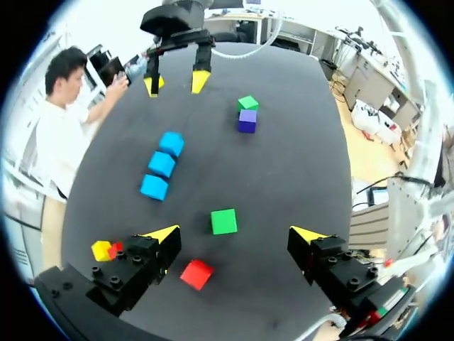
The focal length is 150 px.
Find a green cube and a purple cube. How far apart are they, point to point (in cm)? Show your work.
Green cube: at (223, 219), depth: about 18.5 cm
Purple cube: at (248, 116), depth: about 24.7 cm
Gap across the image: about 16.3 cm
Depth gap = 24.7 - 18.5 = 6.2 cm
Straight-line distance = sqrt(gap across the image^2 + depth gap^2) = sqrt(16.3^2 + 6.2^2) = 17.4 cm
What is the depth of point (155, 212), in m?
0.218
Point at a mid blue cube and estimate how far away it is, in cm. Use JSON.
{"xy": [161, 163], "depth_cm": 21.8}
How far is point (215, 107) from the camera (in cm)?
30.0
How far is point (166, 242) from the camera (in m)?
0.076
